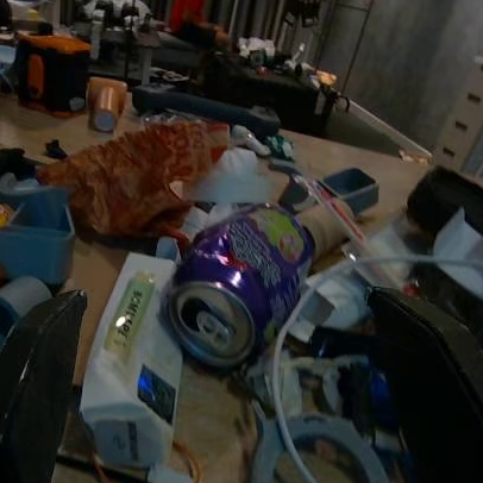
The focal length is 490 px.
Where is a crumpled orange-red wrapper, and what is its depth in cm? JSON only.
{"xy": [130, 175], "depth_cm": 37.3}
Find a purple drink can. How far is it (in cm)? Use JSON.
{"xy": [242, 277], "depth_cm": 25.9}
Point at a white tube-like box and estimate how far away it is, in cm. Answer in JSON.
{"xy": [130, 353], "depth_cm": 24.2}
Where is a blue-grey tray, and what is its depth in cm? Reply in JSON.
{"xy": [33, 242], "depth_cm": 28.4}
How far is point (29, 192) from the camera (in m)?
0.354
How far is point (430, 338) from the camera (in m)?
0.082
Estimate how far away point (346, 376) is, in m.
0.267
